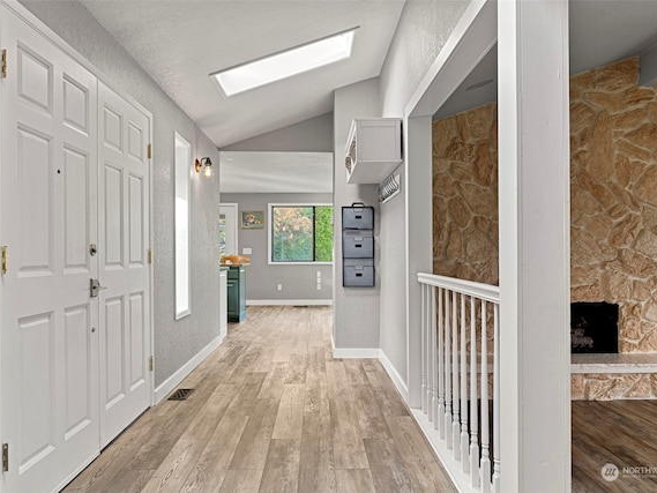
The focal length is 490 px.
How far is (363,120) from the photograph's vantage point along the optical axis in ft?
12.1

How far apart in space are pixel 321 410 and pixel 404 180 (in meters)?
1.69

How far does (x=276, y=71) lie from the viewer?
4.25 metres

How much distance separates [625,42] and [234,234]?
7.93 metres

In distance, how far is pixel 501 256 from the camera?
1723mm

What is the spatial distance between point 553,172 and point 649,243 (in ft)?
9.75

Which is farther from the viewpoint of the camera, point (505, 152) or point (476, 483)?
point (476, 483)

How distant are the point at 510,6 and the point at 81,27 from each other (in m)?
2.01

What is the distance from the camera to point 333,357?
16.6 feet

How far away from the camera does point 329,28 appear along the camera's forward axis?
3595mm

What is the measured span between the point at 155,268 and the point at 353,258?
2.14 metres

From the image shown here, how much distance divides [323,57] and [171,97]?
1369 millimetres

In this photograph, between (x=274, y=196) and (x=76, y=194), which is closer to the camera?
(x=76, y=194)

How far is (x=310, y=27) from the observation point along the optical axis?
3480mm

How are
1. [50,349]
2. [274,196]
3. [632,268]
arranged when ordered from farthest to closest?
[274,196] → [632,268] → [50,349]

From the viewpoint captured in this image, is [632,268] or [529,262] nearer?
[529,262]

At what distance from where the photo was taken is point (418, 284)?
3.21m

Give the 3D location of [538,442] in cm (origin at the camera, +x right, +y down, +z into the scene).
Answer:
(66, 62, 157)

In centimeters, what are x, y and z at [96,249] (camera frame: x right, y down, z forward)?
(-120, 2, 253)

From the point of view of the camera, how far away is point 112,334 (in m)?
2.74

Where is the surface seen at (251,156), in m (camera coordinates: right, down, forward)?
(-1.01, -1.17, 6.40)

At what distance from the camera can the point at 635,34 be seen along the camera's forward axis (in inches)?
135

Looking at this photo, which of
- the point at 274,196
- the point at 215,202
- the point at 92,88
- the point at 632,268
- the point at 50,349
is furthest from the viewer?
the point at 274,196
